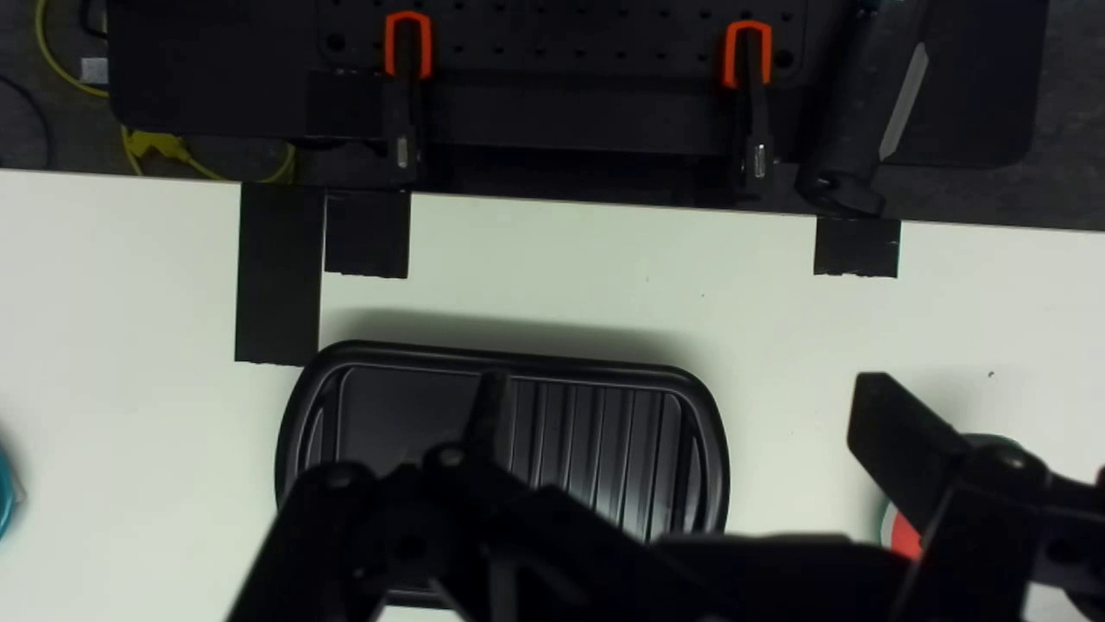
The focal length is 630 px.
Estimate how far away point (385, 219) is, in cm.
37.2
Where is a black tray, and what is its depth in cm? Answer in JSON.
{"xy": [611, 434], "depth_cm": 38.1}
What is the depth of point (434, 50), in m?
0.399
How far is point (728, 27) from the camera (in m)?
0.396
